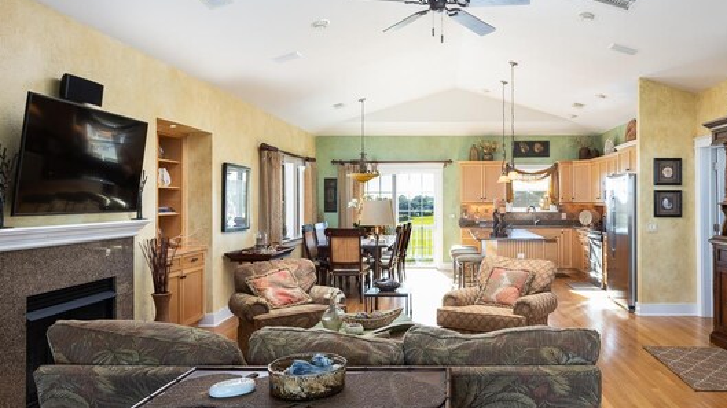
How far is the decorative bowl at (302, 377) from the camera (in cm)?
180.9
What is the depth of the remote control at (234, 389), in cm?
184.6
